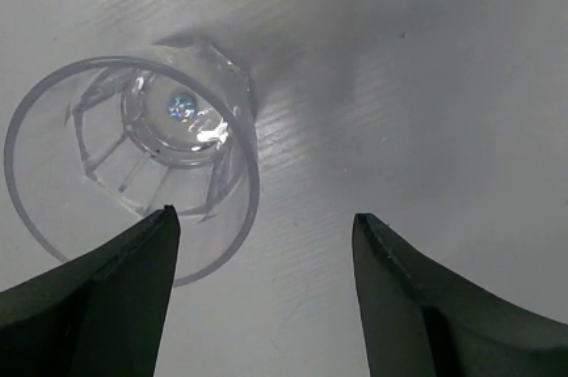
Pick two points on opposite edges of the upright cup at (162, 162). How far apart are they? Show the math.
Actual size ≈ 13.5 cm
Edges: (4, 173), (255, 157)
Apparent size = sqrt((255 - 4)^2 + (173 - 157)^2) = 252 px
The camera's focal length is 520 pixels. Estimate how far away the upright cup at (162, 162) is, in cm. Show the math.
Depth = focal length * actual size / apparent size = 520 * 13.5 / 252 = 27.9 cm
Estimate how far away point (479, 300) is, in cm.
8.4
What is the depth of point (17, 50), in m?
0.245
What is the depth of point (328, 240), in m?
0.280
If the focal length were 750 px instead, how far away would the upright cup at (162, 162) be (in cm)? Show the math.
Depth = focal length * actual size / apparent size = 750 * 13.5 / 252 = 40.2 cm
